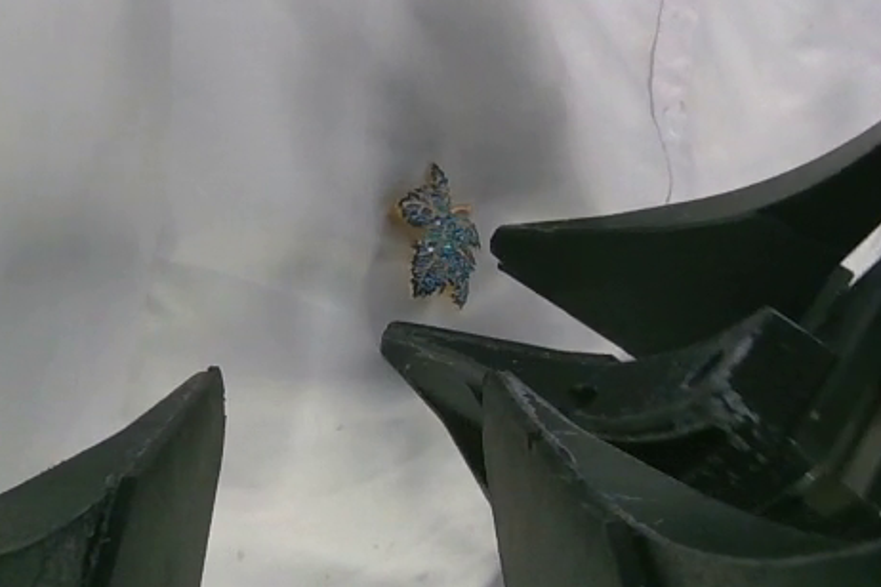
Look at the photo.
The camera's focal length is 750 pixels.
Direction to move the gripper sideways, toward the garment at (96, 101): left.
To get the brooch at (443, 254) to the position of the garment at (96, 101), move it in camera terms 0.079 meters left, 0.028 meters up and 0.066 meters back.
